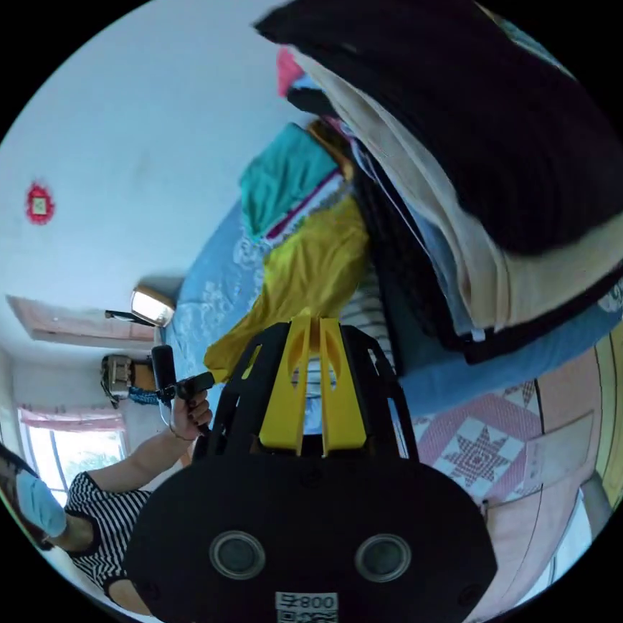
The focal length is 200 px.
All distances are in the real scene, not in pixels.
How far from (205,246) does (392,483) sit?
141.6 centimetres

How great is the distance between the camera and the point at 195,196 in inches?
33.75

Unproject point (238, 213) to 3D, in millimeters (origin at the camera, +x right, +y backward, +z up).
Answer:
(-378, -936, 506)

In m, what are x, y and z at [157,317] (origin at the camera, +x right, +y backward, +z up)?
(-1.457, -1.572, -0.037)

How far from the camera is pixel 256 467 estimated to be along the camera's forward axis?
4.4 centimetres

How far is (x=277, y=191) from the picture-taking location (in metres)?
0.639

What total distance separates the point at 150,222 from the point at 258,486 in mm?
1355

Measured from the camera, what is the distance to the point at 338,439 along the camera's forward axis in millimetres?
58

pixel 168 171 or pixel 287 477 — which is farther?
pixel 168 171

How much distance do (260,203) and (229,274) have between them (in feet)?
1.206

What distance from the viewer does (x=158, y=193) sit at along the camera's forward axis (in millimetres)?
751

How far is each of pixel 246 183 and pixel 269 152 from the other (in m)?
0.176

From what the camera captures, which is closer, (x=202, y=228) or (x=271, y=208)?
(x=271, y=208)

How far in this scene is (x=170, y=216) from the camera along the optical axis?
90.1 centimetres

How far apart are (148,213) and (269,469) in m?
1.315

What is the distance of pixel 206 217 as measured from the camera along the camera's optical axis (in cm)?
100.6

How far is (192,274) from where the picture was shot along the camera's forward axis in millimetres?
1264

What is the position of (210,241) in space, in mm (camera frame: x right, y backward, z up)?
(-629, -1123, 438)

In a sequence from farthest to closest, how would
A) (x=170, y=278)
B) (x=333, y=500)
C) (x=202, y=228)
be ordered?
(x=170, y=278) → (x=202, y=228) → (x=333, y=500)

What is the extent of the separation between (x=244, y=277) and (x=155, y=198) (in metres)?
0.698

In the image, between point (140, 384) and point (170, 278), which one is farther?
point (140, 384)

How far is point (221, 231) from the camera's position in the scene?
1.032 metres

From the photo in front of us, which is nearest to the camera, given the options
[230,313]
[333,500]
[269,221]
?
[333,500]
